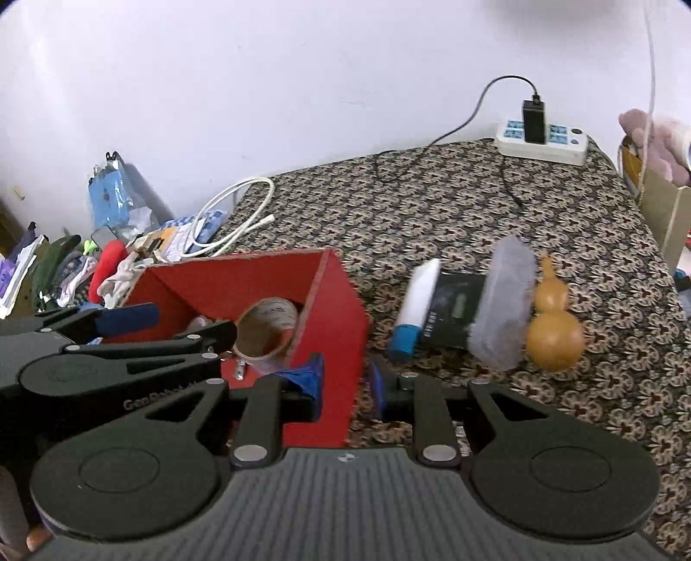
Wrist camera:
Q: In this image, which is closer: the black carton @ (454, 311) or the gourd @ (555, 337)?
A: The gourd.
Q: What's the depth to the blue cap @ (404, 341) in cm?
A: Roughly 30.7cm.
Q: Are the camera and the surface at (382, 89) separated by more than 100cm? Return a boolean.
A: False
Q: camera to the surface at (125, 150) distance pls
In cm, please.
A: Roughly 72.4cm.
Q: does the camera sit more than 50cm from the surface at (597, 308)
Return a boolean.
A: False
